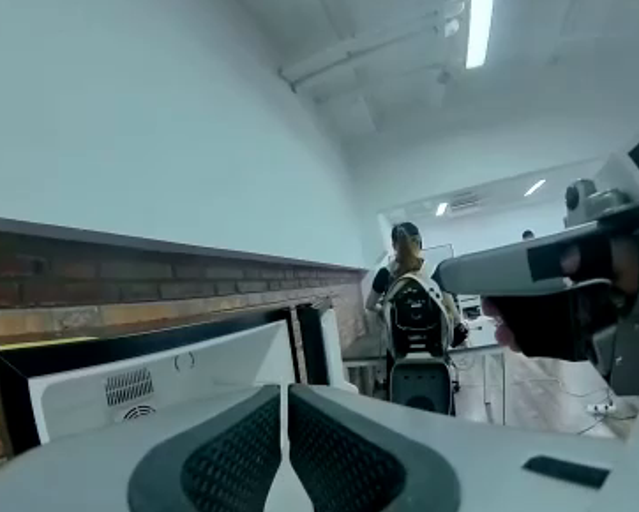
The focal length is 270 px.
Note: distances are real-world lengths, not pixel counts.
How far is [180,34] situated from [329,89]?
1792 millimetres

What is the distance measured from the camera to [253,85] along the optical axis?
118.3cm

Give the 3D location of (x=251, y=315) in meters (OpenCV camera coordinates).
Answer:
(-0.096, 0.085, 0.365)

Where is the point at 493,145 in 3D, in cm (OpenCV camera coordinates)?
(201.1, -125.3, 273.0)

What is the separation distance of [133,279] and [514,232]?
5359mm

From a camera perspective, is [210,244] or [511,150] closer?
[210,244]

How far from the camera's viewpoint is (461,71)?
1.982m

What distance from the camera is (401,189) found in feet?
9.991

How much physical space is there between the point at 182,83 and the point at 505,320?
0.974m

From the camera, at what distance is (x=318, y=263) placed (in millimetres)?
1598

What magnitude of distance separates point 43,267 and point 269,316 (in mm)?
480

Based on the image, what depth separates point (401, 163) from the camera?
9.989 ft

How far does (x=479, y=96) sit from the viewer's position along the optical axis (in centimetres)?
275.0

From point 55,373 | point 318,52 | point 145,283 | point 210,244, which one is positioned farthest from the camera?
point 318,52

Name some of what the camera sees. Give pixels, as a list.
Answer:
- fridge (159, 364)

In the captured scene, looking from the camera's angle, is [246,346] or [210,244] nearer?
[246,346]

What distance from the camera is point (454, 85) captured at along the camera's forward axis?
280.2cm

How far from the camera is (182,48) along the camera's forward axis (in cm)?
71.4
